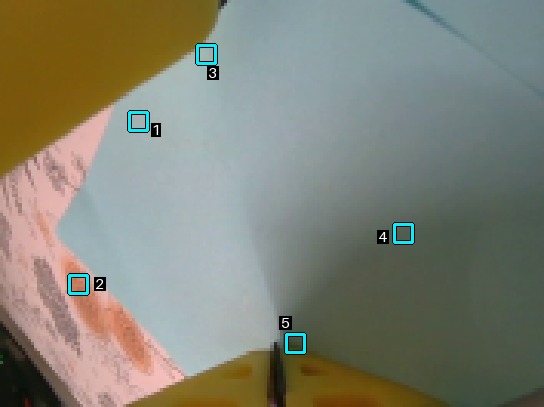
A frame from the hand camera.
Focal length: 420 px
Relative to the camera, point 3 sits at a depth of 8 centimeters.
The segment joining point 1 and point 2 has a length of 12 centimeters.
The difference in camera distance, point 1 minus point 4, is 4 centimeters.
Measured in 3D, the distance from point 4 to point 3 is 5 centimeters.
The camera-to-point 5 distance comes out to 9 centimeters.
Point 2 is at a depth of 19 centimeters.
